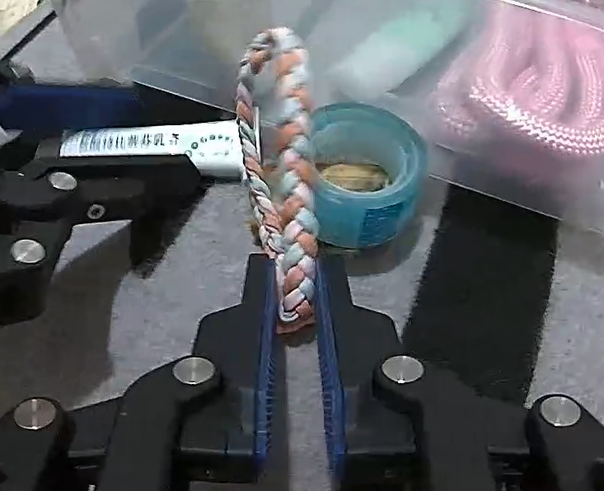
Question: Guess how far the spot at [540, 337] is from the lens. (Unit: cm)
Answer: 12.6

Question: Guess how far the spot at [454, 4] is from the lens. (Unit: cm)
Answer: 10.1

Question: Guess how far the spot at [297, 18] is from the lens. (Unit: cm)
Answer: 12.6

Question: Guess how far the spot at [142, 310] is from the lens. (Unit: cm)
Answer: 14.1

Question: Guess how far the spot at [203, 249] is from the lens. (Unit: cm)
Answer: 15.1

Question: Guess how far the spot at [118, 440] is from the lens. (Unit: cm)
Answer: 6.7

